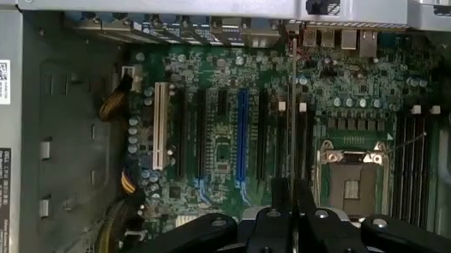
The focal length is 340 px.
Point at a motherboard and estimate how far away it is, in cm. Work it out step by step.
Position in the image: (227, 119)
Opposite edges: (127, 142), (395, 129)
Size in pixels = √((395 − 127)² + (142 − 129)²) = 268 px
True size ≈ 27.6 cm
Depth = focal length × true size ÷ size in pixels = 340 × 27.6 ÷ 268 = 35.0 cm
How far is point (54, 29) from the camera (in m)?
0.222
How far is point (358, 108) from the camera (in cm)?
35.0
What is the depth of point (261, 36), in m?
0.244
